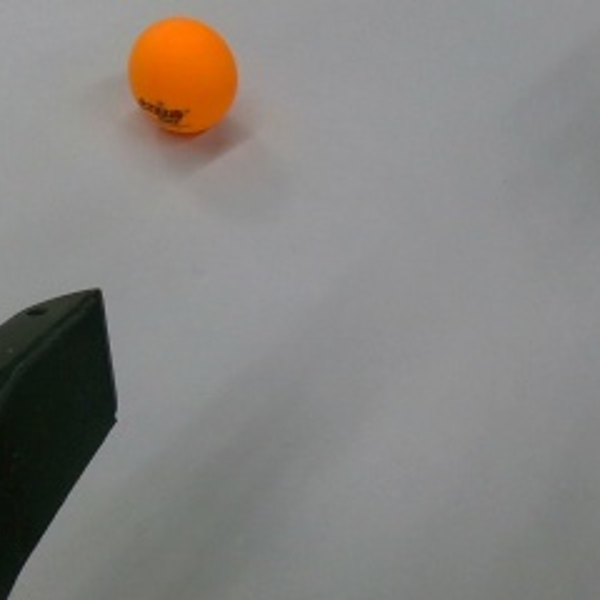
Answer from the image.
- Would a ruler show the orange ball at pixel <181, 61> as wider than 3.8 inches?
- Nope
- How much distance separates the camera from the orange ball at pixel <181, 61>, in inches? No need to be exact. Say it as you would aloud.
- Seven inches
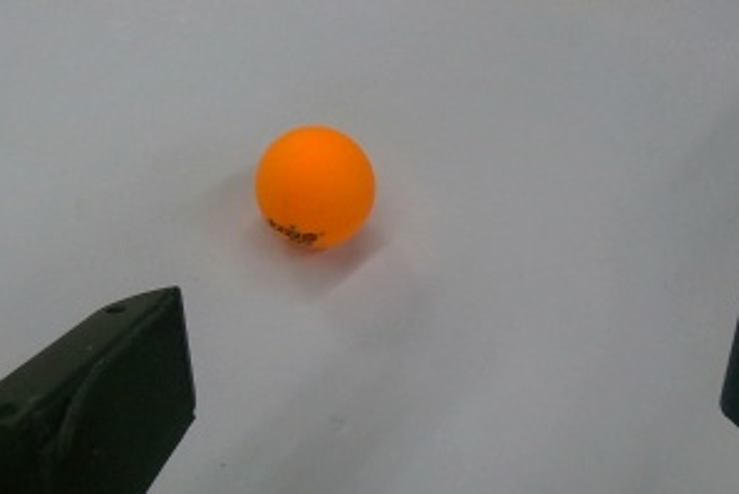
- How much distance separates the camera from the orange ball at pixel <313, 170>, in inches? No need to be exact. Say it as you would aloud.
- Seven inches
